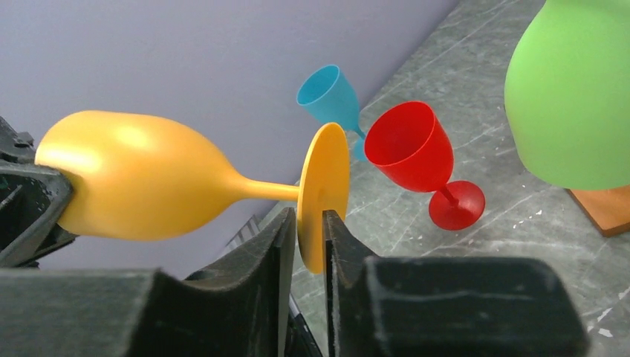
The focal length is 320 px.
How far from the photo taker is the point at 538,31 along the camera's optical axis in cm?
15.5

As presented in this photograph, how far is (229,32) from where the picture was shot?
21.12 inches

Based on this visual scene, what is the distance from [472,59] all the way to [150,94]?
1.813 feet

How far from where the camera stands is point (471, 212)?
1.364 feet

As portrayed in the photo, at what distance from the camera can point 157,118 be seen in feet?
0.624

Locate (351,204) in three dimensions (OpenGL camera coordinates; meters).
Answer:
(0.053, -0.048, -0.557)

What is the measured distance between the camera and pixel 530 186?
0.389m

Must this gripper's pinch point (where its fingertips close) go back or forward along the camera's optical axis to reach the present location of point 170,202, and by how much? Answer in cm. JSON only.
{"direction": "forward", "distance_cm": 2.5}

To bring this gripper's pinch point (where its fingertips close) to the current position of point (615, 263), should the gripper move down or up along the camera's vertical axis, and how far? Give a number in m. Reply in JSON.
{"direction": "down", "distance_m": 0.064}

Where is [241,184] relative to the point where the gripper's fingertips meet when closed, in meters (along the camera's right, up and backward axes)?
(-0.037, 0.015, -0.027)

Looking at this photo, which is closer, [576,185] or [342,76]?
[576,185]

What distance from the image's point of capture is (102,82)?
19.28 inches

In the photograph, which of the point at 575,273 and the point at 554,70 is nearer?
the point at 554,70

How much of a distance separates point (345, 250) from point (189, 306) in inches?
2.29

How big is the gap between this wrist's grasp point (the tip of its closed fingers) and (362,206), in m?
0.400

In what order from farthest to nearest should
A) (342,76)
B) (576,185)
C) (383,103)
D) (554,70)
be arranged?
(383,103), (342,76), (576,185), (554,70)

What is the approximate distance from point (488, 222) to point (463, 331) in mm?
419

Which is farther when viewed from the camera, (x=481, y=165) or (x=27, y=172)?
(x=481, y=165)

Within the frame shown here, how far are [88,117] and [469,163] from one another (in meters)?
0.442

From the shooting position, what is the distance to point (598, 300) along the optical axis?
0.298m

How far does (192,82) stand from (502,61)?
516mm

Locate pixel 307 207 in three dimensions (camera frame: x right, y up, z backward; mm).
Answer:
(-6, -14, -144)

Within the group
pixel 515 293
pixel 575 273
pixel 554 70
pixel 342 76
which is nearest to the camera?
pixel 515 293

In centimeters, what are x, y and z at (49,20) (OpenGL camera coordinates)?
(-36.8, 21.2, -43.3)

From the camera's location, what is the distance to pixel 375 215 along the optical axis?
1.682ft

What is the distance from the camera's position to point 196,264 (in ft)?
2.336
